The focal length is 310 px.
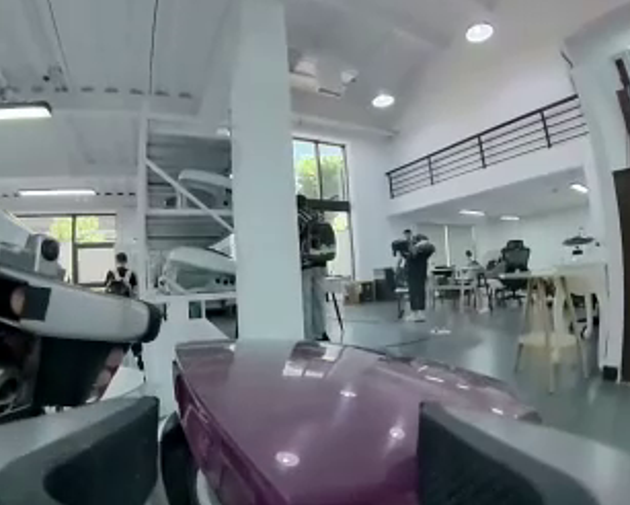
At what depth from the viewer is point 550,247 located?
244.87 inches

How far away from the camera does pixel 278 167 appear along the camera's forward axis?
1437mm

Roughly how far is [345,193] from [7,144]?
706.6 centimetres

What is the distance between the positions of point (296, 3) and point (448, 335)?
6084 mm

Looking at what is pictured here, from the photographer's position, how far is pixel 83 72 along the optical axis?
2.041 meters

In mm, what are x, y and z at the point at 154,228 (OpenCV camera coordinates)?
(-982, -148, 1759)

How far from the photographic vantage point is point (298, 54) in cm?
614.5

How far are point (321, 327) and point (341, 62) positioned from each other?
623.5 cm

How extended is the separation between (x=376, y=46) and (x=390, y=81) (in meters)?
1.224

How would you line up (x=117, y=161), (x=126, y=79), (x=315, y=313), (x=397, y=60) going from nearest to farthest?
(x=126, y=79) < (x=315, y=313) < (x=117, y=161) < (x=397, y=60)

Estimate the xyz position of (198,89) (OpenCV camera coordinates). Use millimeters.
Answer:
(-1118, -1605, 2696)

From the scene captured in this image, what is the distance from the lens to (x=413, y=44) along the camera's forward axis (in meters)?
6.373

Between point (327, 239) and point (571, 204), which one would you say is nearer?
point (327, 239)

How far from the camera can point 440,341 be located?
3356mm

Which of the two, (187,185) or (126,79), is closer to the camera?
(187,185)

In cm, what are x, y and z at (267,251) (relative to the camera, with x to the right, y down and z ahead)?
(-21.4, -0.5, 139.6)

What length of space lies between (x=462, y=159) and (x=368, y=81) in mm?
3031

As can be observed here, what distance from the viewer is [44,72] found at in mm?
1858

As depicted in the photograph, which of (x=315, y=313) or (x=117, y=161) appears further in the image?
(x=117, y=161)

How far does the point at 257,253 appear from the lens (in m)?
1.382

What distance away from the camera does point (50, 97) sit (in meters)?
2.159

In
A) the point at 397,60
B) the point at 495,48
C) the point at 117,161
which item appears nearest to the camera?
the point at 117,161

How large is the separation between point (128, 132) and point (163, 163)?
2.136m
